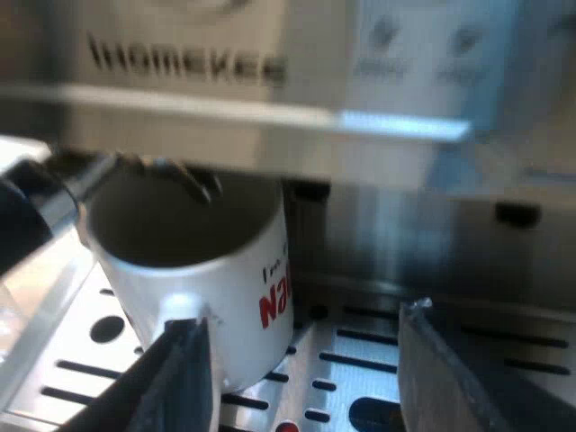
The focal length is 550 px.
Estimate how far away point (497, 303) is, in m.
0.30
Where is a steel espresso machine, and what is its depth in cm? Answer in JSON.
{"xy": [410, 123], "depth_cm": 10.6}
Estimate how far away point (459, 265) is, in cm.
28.2
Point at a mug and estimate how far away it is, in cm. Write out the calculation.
Location: (181, 256)
Edge pixels: (111, 286), (288, 271)
Size in the image = √((288 − 111)² + (286 − 271)²) = 178 px
Real size ≈ 7.6 cm
Depth = focal length × real size / size in the image = 550 × 7.6 / 178 = 23.5 cm
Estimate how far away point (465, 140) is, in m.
0.11
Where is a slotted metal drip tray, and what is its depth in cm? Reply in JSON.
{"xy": [335, 375], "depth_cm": 27.9}
